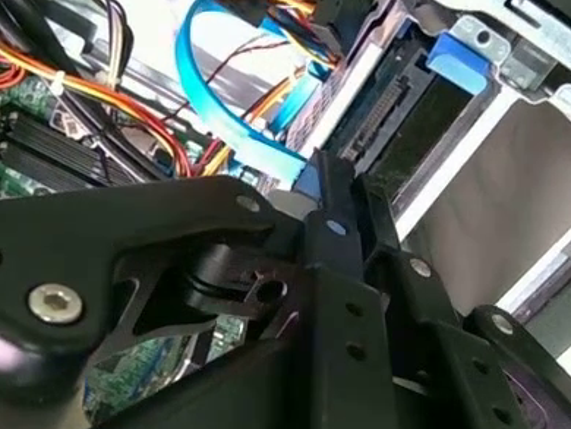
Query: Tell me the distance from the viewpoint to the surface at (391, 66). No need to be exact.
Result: It's roughly 0.17 m from the lens.
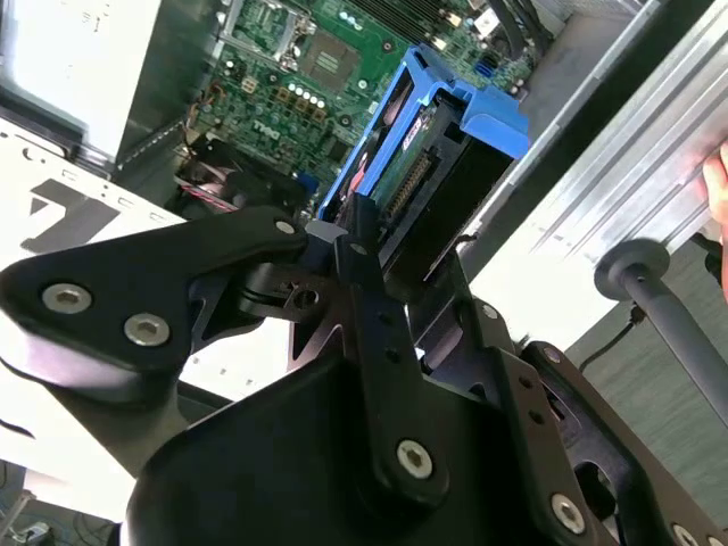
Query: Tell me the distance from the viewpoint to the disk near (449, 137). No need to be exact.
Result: It's roughly 0.12 m from the lens.
